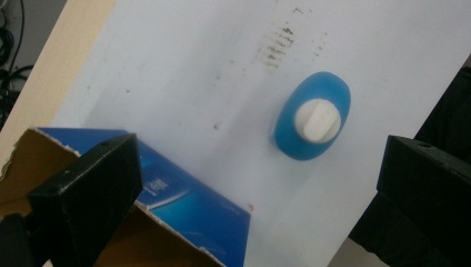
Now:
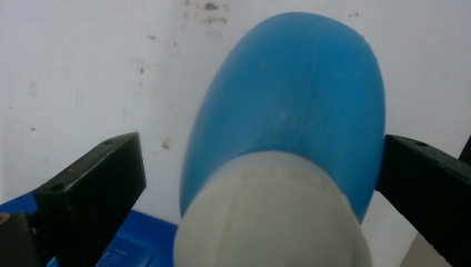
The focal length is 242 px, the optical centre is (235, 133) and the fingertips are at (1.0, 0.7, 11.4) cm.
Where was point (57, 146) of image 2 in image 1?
[139, 106]
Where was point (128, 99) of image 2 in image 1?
[202, 91]
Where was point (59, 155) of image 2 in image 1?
[137, 113]
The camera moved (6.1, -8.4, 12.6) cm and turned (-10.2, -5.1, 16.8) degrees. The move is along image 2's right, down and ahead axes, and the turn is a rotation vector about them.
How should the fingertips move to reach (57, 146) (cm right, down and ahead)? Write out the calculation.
Same point in image 1: (139, 106)
Lens distortion: small
Without the rotation = (139, 106) rotated by (10.2, 5.1, -16.8) degrees = (151, 89)
Disparity in x = 151 - 57 = 94 px
Pixels from centre = 151 - 235 = -84 px
Depth = (focal length * move right - pixels from centre * move ahead) / disparity = (242 * 6.1 - (-84) * 12.6) / 94 = (1476.2 - (-1058.4)) / 94 = 2534.6 / 94 = 27.0 cm
Right of the camera ~ -20.2 cm
Down from the camera ~ 1.4 cm
From the fingertips = (right, down, depth) - fingertips = (-20.2, 1.4, 27.0) - (1.0, 0.7, 11.4) = (-21.2, 0.7, 15.6) cm
Between the fingers? no
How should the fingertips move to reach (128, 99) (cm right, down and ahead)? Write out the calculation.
Same point in image 1: (202, 91)
Lens distortion: small
Without the rotation = (202, 91) rotated by (10.2, 5.1, -16.8) degrees = (205, 55)
Disparity in x = 205 - 128 = 77 px
Pixels from centre = 205 - 235 = -30 px
Depth = (focal length * move right - pixels from centre * move ahead) / disparity = (242 * 6.1 - (-30) * 12.6) / 77 = (1476.2 - (-378)) / 77 = 1854.2 / 77 = 24.1 cm
Right of the camera = (x - centre x) * depth / focal length = (128 - 235) * 24.1 / 242 = -10.7 cm
Down from the camera = (y - centre y) * depth / focal length = (99 - 133) * 24.1 / 242 = -3.4 cm
From the fingertips = (right, down, depth) - fingertips = (-10.7, -3.4, 24.1) - (1.0, 0.7, 11.4) = (-11.7, -4.1, 12.7) cm
Between the fingers? no
